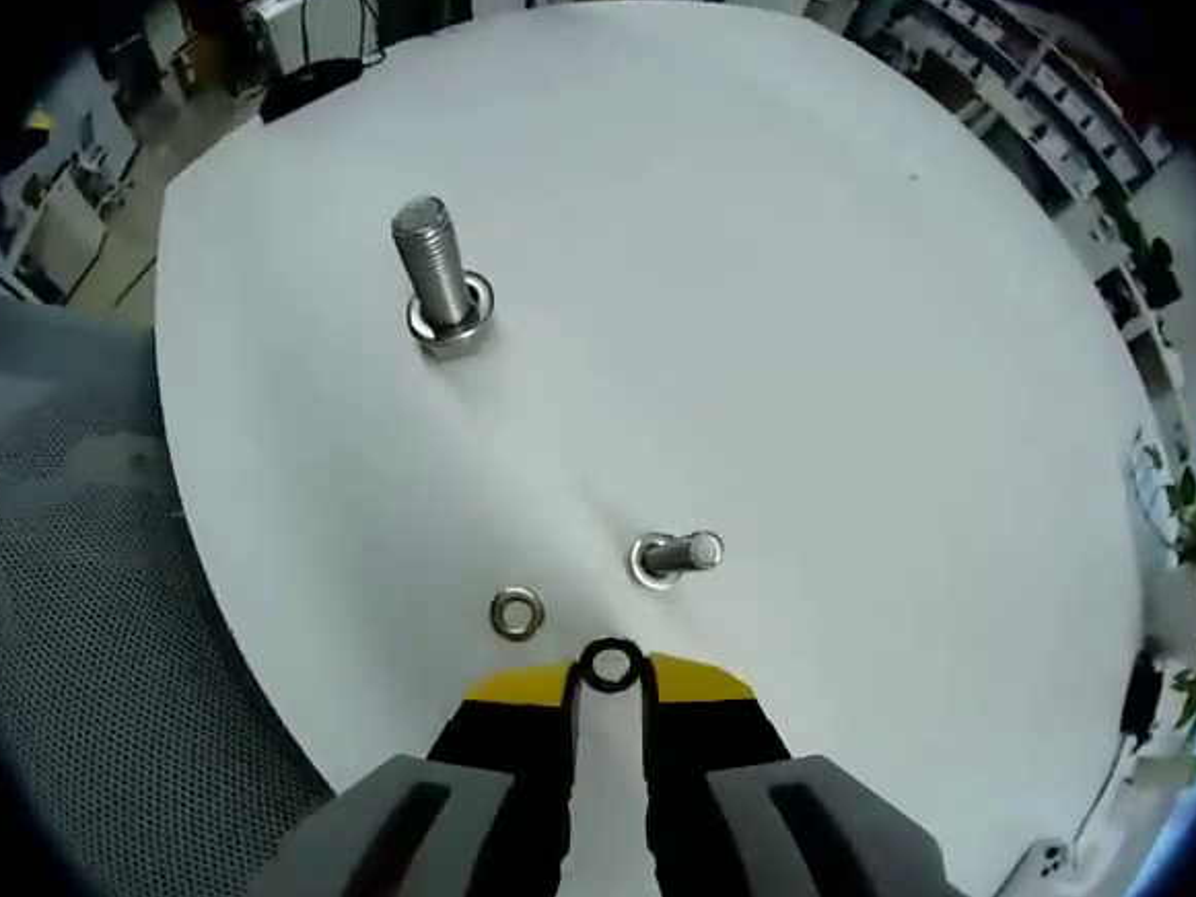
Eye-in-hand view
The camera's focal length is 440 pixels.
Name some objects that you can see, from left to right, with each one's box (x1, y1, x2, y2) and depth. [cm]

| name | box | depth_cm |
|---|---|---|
| silver metal bolt | [391, 195, 494, 356] | 14.7 |
| small metal nut | [408, 272, 494, 360] | 16.2 |
| small metal nut | [490, 586, 546, 642] | 15.1 |
| silver metal bolt | [630, 531, 725, 590] | 13.7 |

